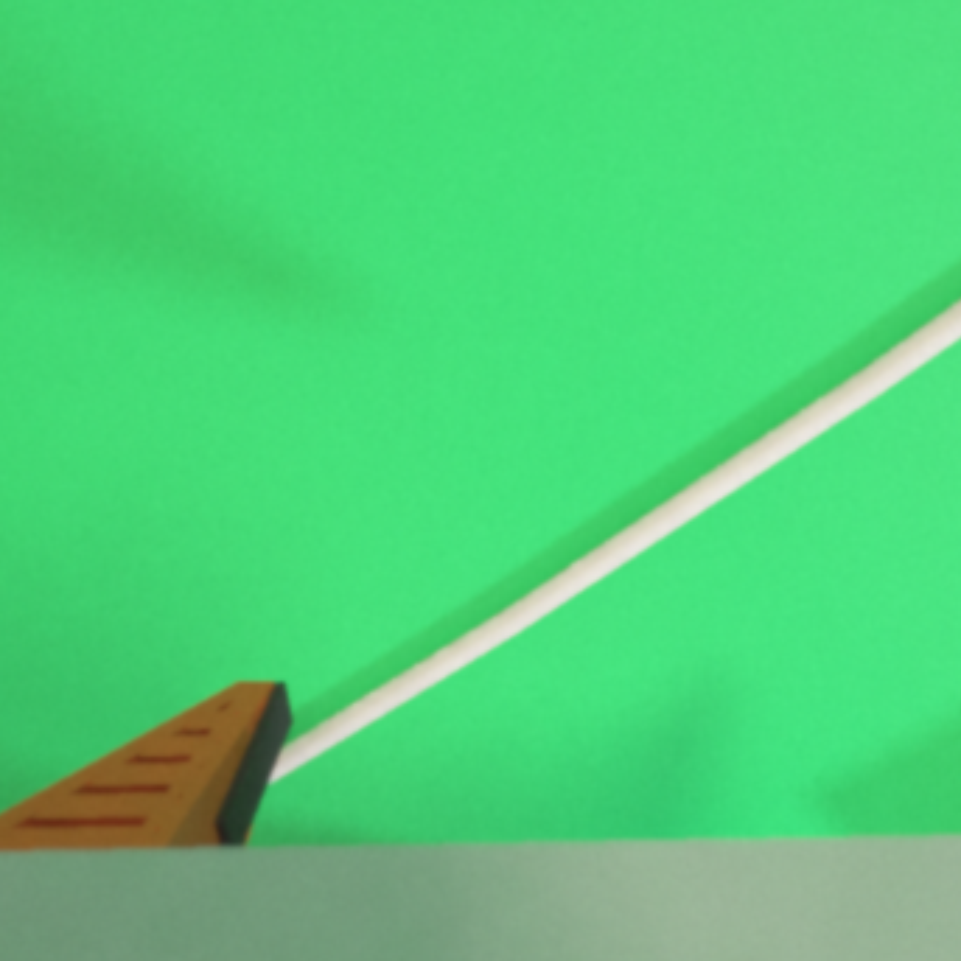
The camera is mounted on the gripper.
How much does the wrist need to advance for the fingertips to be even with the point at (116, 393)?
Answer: About 0.055 meters
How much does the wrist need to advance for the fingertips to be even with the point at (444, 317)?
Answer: About 0.054 meters
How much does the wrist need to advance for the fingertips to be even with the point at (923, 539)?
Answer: About 0.052 meters
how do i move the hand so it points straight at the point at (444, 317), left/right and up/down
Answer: 0.026 meters to the left / 0.029 meters up
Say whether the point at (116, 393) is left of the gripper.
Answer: Yes
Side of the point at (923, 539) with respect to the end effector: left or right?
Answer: Right
